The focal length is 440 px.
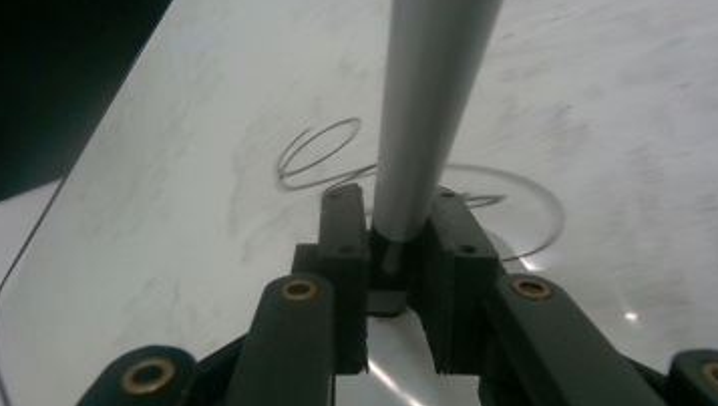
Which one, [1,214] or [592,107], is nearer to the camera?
[592,107]

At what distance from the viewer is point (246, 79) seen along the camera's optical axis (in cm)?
18.7

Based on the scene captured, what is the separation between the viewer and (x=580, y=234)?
100 mm

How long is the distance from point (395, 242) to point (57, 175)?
0.43 metres

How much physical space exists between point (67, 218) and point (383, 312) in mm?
210

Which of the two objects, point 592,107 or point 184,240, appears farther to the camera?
point 184,240

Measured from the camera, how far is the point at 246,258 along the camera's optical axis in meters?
0.15

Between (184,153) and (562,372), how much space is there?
17.9 cm

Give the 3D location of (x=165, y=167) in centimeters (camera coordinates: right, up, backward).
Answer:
(-8.8, 1.6, -19.6)

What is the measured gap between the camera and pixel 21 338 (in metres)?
0.21

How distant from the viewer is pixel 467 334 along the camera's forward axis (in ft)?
0.25

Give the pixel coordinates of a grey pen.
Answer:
[431, 87]

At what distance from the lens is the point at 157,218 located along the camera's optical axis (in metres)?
0.19

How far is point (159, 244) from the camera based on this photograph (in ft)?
0.59

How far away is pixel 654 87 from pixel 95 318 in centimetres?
21.6

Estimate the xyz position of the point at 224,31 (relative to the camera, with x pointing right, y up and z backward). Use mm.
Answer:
(-66, 84, -209)

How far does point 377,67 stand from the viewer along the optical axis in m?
0.15

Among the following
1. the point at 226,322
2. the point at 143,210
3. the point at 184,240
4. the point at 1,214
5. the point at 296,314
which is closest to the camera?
the point at 296,314
